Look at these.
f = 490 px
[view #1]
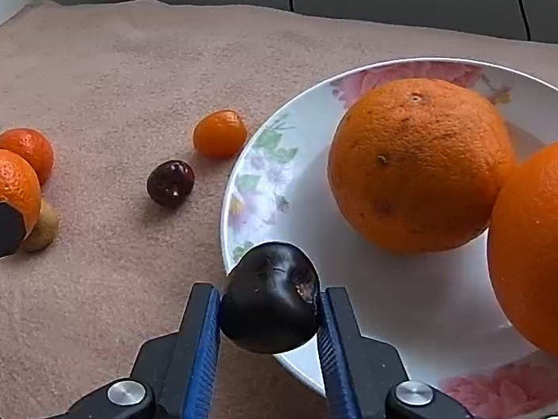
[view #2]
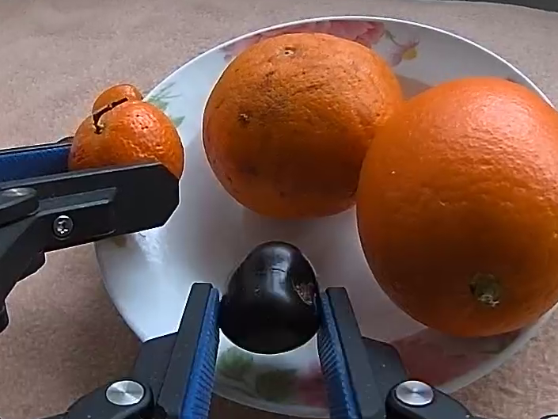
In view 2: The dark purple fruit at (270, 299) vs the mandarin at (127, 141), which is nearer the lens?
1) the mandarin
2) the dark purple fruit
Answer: 2
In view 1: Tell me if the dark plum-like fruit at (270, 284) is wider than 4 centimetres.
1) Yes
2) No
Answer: 2
